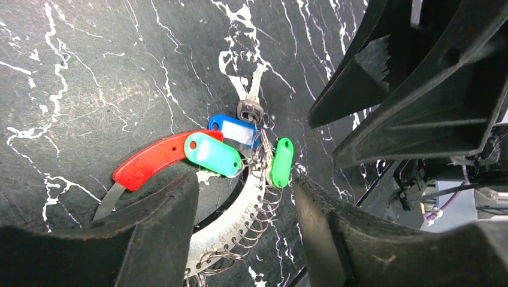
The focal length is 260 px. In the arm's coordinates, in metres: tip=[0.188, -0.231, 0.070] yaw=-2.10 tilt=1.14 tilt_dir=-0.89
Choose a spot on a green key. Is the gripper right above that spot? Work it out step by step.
Green key: at (208, 152)
Spot straight below the gripper: (198, 177)
Offset right in the picture ≈ 0.001 m
Offset up in the picture ≈ 0.018 m
Picture right, in the arm's axes = (cos(yaw), sin(yaw)) = (cos(-2.10), sin(-2.10)) = (-0.505, -0.863)
Picture up, in the arm's axes = (-sin(yaw), cos(yaw)) = (0.863, -0.505)
Move = offset right · picture right + offset up · picture up = 0.001 · (-0.505, -0.863) + 0.018 · (0.863, -0.505) = (0.015, -0.010) m
New position = tip + move = (0.188, -0.231) + (0.015, -0.010) = (0.203, -0.241) m
Distance to move = √(0.015² + (-0.010)²) = 0.018 m
Lined up (within 0.02 m)? 0.018 < 0.02, so yes
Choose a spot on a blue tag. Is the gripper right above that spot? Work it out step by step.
Blue tag: at (238, 131)
Spot straight below the gripper: (198, 177)
Offset right in the picture ≈ 0.032 m
Offset up in the picture ≈ 0.038 m
Picture right, in the arm's axes = (cos(yaw), sin(yaw)) = (cos(-2.10), sin(-2.10)) = (-0.505, -0.863)
Picture up, in the arm's axes = (-sin(yaw), cos(yaw)) = (0.863, -0.505)
Move = offset right · picture right + offset up · picture up = 0.032 · (-0.505, -0.863) + 0.038 · (0.863, -0.505) = (0.017, -0.047) m
New position = tip + move = (0.188, -0.231) + (0.017, -0.047) = (0.205, -0.278) m
Distance to move = √(0.017² + (-0.047)²) = 0.050 m
Lined up (within 0.02 m)? 0.050 ≥ 0.02, so no
